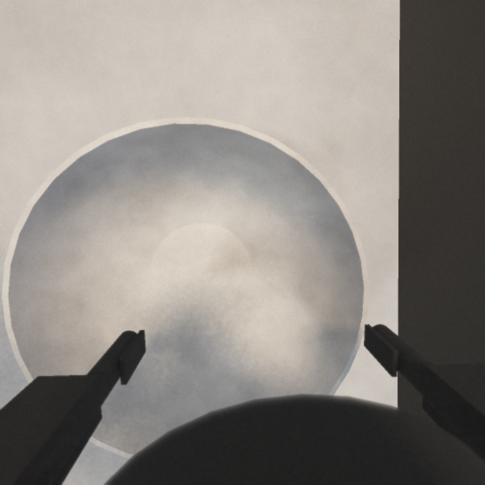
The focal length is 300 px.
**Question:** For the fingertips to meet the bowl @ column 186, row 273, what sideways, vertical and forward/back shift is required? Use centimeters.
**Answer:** 5 cm left / 1 cm up / 9 cm forward

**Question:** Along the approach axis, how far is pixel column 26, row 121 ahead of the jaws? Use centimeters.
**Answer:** 9 cm

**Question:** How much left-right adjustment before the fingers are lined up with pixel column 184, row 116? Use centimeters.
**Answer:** 5 cm left

